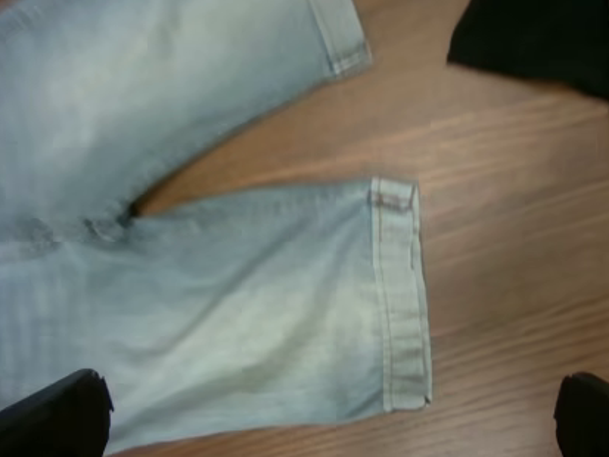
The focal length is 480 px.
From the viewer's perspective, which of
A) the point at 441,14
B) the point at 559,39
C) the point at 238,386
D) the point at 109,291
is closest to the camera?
the point at 559,39

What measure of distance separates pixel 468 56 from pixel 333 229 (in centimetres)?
17.4

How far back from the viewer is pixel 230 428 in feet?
1.392

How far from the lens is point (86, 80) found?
465 mm

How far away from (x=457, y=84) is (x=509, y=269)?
151 mm

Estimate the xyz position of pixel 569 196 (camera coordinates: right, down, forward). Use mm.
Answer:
(202, -24, 351)

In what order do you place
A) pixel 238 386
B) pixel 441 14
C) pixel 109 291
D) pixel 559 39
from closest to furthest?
pixel 559 39
pixel 441 14
pixel 238 386
pixel 109 291

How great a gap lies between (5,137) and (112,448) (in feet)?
1.051

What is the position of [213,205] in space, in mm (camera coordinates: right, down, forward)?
(-80, -20, 430)

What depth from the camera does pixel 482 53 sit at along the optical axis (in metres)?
0.361

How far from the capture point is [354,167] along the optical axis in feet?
1.299

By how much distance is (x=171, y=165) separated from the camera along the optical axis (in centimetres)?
44.1

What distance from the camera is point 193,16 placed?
17.13 inches

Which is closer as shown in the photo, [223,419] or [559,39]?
[559,39]

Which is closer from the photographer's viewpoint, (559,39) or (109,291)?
(559,39)

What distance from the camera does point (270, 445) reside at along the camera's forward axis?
0.415 meters

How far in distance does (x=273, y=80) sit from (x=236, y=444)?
0.319 metres

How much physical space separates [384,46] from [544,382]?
0.295m

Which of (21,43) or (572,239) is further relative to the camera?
(21,43)

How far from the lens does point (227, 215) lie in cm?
42.6

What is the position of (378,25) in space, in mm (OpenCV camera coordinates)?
(61, -168, 390)

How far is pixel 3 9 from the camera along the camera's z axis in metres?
0.491

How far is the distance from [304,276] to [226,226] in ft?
0.273
